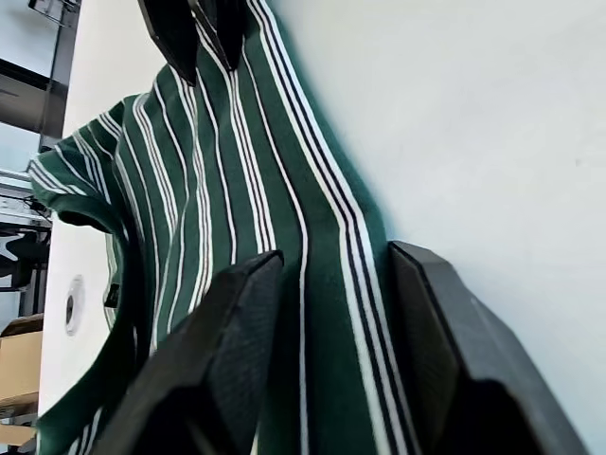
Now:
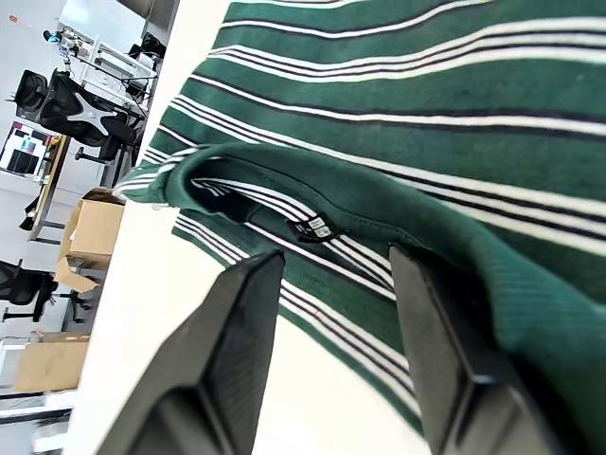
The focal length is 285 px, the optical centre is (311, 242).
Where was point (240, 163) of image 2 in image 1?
moved
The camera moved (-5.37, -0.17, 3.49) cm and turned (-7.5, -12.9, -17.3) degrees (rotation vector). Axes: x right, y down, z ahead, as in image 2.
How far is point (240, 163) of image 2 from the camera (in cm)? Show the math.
Match in image 1: it moved, so can't triangulate
Depth by eye ≈ 14.4 cm
